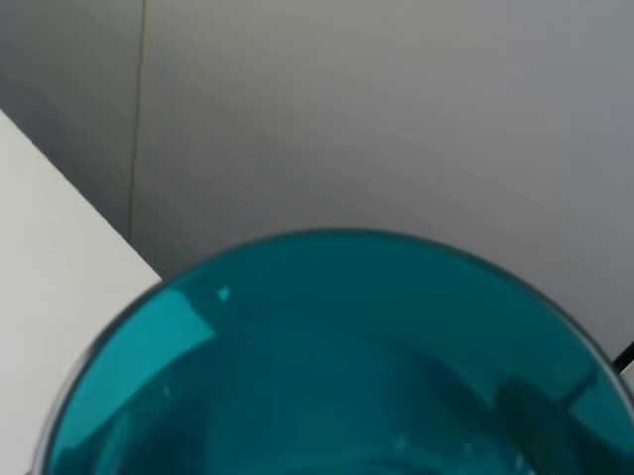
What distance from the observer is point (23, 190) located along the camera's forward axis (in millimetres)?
318

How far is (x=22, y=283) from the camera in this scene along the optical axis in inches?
11.17
